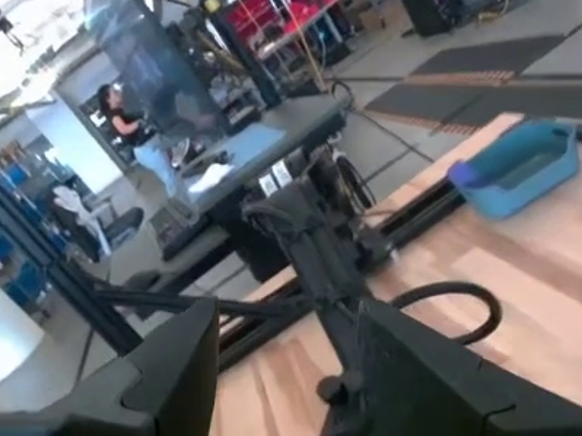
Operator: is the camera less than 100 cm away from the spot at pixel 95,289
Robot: Yes
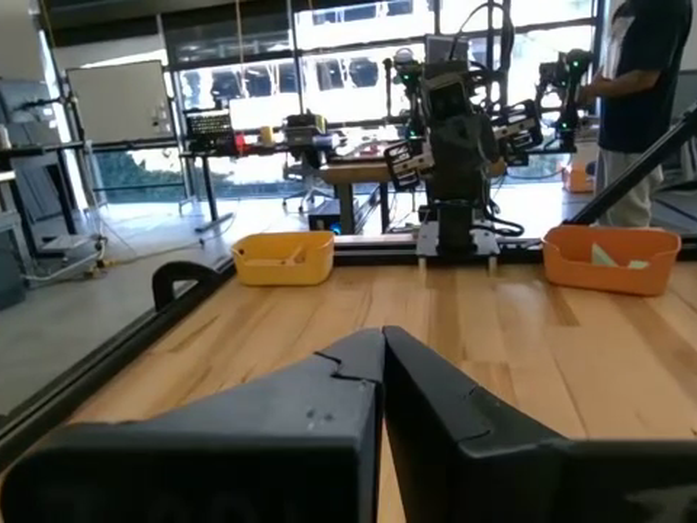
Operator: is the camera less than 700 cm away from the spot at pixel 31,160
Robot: Yes
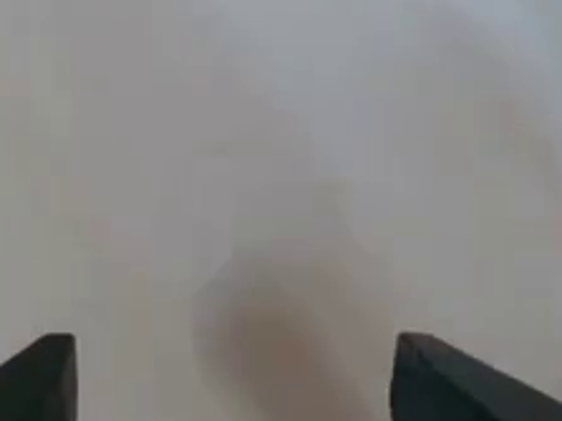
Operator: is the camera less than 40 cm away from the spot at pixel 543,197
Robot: Yes
